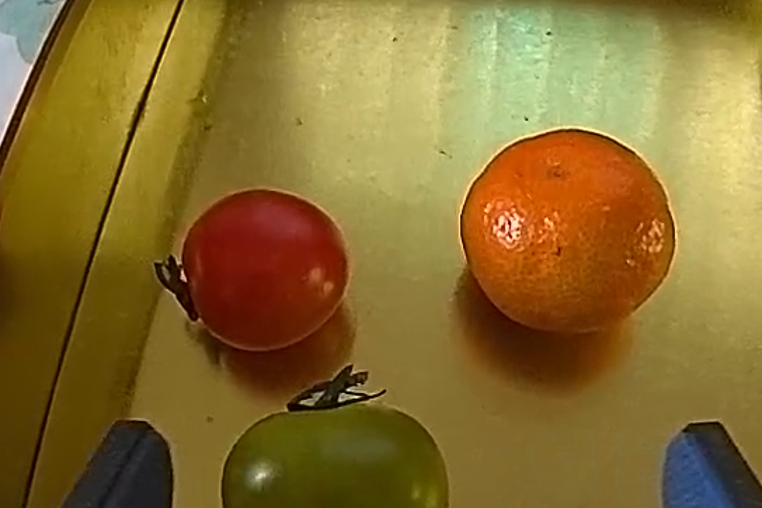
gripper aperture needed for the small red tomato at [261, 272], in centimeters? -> I'd estimate 3.1 centimeters.
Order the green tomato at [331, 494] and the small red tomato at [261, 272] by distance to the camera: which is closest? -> The green tomato is closer to the camera.
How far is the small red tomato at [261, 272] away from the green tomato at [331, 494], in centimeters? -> approx 4.5 centimeters
